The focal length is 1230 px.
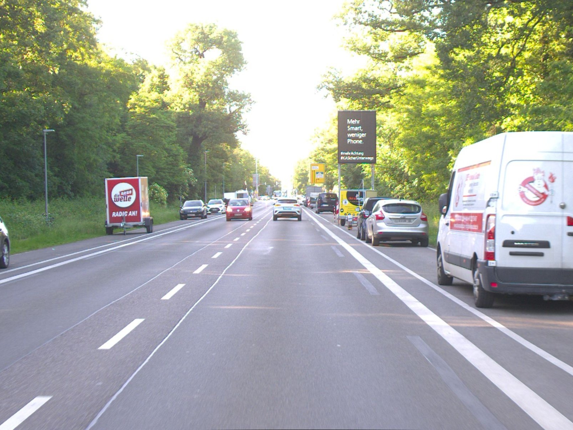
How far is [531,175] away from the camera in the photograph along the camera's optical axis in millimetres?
16215

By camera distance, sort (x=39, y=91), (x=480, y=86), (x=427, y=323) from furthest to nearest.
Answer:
(x=39, y=91) > (x=480, y=86) > (x=427, y=323)

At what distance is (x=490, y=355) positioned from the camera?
39.5 ft

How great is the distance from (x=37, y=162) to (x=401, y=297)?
2482 inches

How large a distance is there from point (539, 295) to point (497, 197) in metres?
1.39

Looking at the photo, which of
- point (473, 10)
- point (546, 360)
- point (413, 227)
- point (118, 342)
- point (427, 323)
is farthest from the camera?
point (473, 10)

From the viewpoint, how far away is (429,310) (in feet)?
54.6

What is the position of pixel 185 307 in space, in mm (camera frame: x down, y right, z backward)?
(1267, -1385, -16878)

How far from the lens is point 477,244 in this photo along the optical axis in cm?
1797

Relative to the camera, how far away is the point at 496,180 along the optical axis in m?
16.7

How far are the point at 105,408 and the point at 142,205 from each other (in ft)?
153

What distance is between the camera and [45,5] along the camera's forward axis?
53.3m

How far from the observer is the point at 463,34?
158 ft

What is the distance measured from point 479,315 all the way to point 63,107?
204 feet

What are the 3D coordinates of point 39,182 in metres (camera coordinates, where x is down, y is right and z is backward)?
(-1.98, -15.18, -75.82)

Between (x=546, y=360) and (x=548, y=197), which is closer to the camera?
(x=546, y=360)

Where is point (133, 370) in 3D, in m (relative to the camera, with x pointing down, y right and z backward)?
(1.37, -1.36, -10.90)

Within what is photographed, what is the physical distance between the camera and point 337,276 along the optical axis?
23493 mm

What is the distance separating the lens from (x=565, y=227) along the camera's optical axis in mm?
16134

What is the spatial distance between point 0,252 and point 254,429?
19.6m

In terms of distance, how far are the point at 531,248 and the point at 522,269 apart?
30 cm

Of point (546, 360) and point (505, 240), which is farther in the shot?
point (505, 240)

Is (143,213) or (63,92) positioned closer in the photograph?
(143,213)
